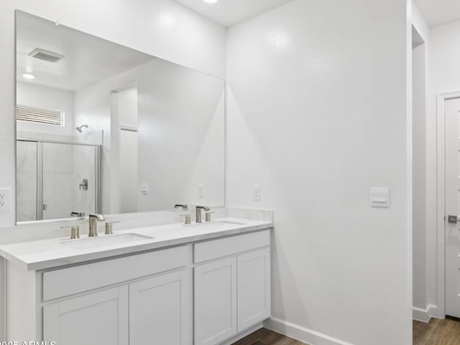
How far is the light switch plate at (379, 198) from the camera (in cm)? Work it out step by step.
Edge pixels: (380, 187), (380, 207)
True size ≈ 13.4 cm
Size in the image = 207 − 187 = 20 px
Focal length ≈ 320 px
Distance = focal length × true size ÷ size in the image = 320 × 13.4 ÷ 20 = 214.4 cm
